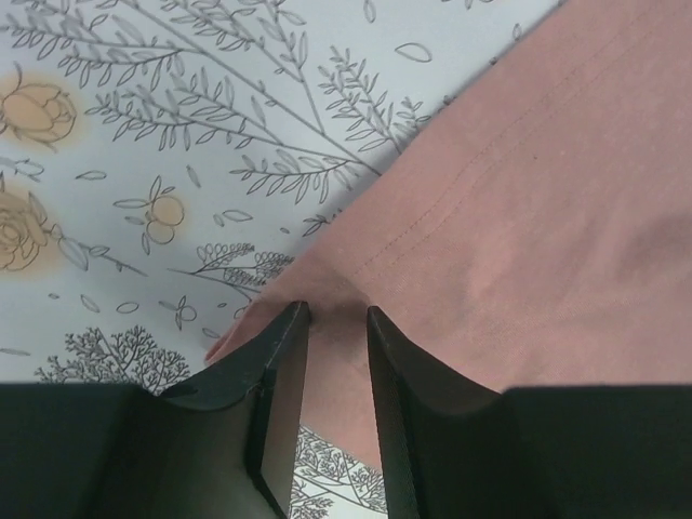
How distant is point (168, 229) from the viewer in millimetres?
138

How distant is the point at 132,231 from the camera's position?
137 mm

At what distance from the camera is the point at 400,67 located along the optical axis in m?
0.131

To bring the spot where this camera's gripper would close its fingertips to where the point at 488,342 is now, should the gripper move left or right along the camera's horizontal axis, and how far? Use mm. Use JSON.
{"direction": "right", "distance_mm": 60}

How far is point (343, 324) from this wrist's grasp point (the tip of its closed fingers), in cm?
0.8

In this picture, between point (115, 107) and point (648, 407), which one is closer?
point (648, 407)

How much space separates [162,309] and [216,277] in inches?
0.88

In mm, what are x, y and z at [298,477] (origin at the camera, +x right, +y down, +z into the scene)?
(-16, 91, 179)

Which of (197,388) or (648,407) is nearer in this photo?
(648,407)

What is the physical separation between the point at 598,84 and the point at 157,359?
180mm

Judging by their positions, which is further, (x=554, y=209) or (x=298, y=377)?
(x=554, y=209)

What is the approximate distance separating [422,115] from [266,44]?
53 millimetres

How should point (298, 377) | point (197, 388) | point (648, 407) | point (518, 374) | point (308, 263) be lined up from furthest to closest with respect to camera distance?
point (518, 374) → point (308, 263) → point (298, 377) → point (197, 388) → point (648, 407)

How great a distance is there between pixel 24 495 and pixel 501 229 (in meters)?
0.149

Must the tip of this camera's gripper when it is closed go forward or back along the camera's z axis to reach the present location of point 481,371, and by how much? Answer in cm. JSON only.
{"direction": "forward", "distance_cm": 1.9}

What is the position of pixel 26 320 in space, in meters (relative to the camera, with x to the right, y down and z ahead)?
(-0.105, 0.019, 0.141)

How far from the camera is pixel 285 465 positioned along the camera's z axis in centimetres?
9.9

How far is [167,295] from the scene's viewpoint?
0.145m

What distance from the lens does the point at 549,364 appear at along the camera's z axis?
17.3 cm

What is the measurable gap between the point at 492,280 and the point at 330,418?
0.082 metres

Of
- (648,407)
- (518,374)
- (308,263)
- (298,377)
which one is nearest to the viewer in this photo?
(648,407)

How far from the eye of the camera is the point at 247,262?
145 mm

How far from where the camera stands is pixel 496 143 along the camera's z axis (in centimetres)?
14.3

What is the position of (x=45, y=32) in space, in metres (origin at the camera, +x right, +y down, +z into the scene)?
(-0.081, -0.064, 0.116)

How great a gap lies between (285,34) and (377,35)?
0.091ft

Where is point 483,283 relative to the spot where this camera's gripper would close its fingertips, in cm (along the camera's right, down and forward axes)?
(5.5, -1.1, 0.6)

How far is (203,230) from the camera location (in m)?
0.140
